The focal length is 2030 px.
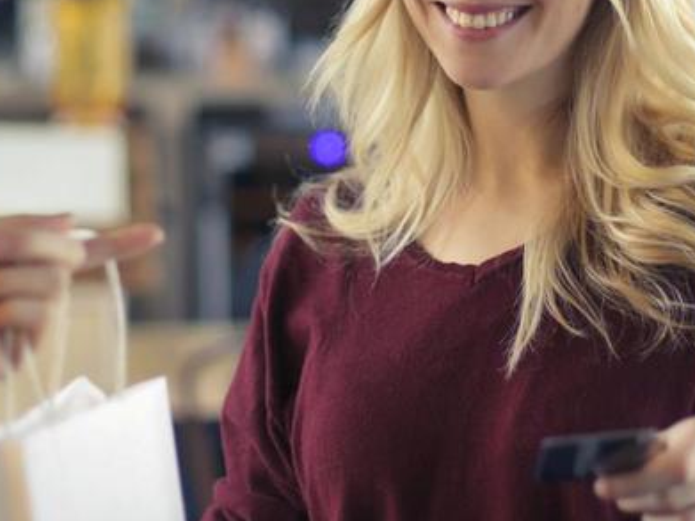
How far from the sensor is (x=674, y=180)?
1.70 meters

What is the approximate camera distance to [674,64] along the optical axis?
179 centimetres

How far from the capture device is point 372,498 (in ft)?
5.63

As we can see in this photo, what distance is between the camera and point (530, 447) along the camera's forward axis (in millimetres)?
1643

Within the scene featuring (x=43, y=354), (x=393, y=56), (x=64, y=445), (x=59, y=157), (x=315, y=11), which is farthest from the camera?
(x=315, y=11)

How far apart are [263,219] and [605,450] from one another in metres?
4.54

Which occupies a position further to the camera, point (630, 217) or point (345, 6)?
point (345, 6)

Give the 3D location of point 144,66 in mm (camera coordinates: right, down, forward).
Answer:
(-650, -622, 6494)

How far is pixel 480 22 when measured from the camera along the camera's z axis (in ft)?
5.67

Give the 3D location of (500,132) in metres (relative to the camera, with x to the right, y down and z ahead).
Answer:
(0.14, -0.12, 1.86)

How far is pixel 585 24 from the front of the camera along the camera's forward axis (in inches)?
71.4

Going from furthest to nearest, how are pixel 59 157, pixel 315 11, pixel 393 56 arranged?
pixel 315 11 > pixel 59 157 > pixel 393 56

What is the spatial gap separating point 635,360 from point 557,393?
0.07 metres

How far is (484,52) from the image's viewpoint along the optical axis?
5.67 ft

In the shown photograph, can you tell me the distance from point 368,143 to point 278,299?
234 millimetres

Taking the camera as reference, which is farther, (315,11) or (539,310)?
(315,11)

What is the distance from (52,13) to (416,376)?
3.82 meters

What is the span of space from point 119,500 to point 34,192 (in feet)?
9.76

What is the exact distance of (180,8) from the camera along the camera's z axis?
268 inches

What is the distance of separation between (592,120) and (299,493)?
0.43 meters

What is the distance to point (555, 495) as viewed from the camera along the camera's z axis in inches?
64.9

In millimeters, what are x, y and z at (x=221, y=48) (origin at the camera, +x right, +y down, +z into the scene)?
(-384, -644, 6153)

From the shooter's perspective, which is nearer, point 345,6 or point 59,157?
point 345,6
